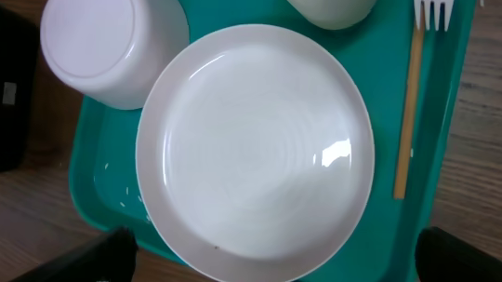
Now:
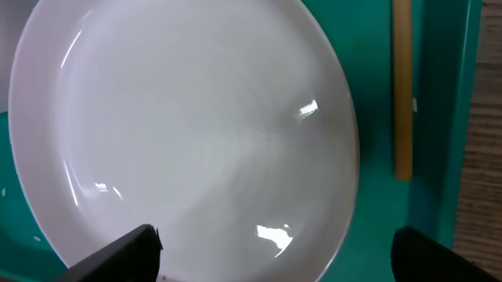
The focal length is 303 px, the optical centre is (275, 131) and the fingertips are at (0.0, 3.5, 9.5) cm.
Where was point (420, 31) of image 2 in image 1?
[420, 108]
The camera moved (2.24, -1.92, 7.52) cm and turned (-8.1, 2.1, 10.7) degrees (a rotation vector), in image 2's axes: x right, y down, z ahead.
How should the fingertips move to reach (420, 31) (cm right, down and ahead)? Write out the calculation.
Same point in image 1: (420, 108)
Lens distortion: small, but the point shifts too little to triangulate reliably
Depth by eye ≈ 12.0 cm
Right of the camera = (x - centre x) · depth / focal length = (420 - 275) · 12.0 / 303 = 5.7 cm
Down from the camera = (y - centre y) · depth / focal length = (31 - 131) · 12.0 / 303 = -4.0 cm
Offset = (right, down, depth) - fingertips = (5.7, -4.0, 12.0) - (0.0, 3.5, 9.5) = (5.7, -7.5, 2.5) cm
Is that point where the fingertips would close? no
